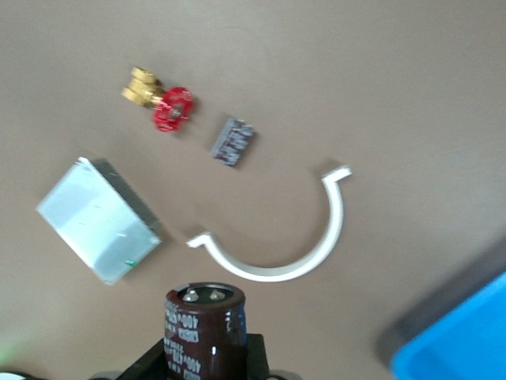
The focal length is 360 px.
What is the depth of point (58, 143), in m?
0.45
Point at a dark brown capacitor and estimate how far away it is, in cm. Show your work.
Pixel: (203, 342)
Opposite edges: (166, 366), (246, 366)
Apparent size = 246 - 166 = 80 px
Actual size ≈ 2.9 cm
Distance = focal length · actual size / apparent size = 360 · 2.9 / 80 = 13.1 cm
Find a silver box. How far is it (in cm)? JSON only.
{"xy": [98, 219], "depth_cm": 43.3}
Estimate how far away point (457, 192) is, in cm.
38.6
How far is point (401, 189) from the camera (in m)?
0.40
